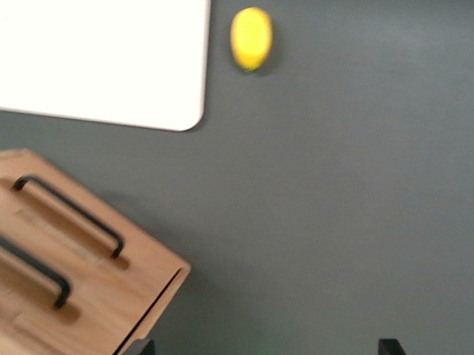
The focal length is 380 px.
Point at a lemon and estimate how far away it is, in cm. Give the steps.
Location: (252, 38)
Opposite edges: (230, 39), (272, 39)
Span in pixels = 272 − 230 = 42 px
Real span ≈ 6.2 cm
Depth = focal length × real span ÷ span in pixels = 380 × 6.2 ÷ 42 = 56.1 cm
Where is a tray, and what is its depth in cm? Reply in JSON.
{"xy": [95, 48], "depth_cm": 59.0}
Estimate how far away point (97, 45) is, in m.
0.588
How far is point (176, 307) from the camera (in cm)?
71.3
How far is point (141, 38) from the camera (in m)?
0.584
